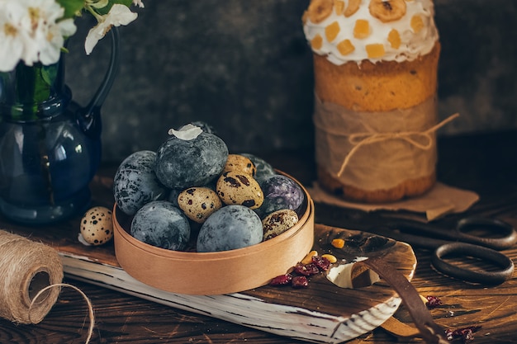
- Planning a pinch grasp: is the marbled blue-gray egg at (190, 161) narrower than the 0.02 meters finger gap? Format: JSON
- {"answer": false}
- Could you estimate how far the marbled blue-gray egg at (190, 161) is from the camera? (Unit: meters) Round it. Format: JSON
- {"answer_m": 0.81}
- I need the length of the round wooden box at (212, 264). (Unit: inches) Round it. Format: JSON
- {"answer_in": 6}
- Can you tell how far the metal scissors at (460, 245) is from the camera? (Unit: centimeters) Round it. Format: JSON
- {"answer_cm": 87}
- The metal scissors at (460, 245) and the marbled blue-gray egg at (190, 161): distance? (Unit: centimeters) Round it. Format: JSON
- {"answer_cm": 23}
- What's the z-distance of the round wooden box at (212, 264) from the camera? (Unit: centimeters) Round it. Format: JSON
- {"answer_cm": 77}
